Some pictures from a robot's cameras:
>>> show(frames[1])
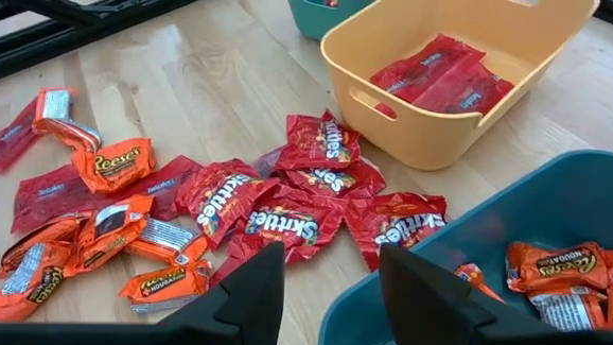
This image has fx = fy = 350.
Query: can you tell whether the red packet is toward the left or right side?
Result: left
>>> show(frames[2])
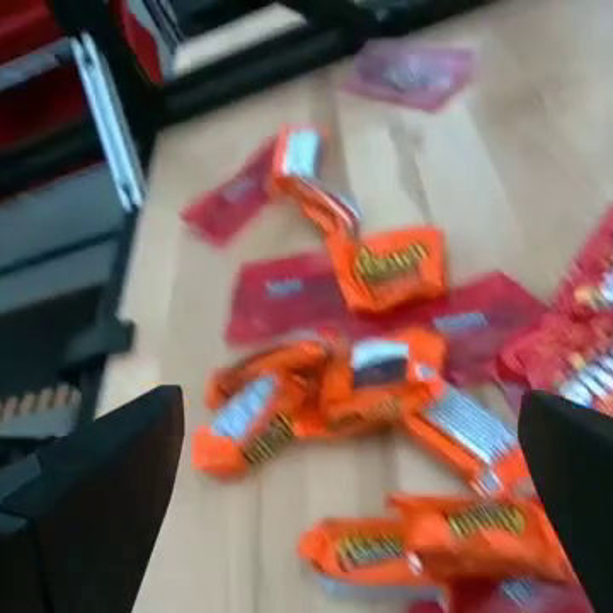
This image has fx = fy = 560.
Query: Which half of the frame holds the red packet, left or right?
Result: right
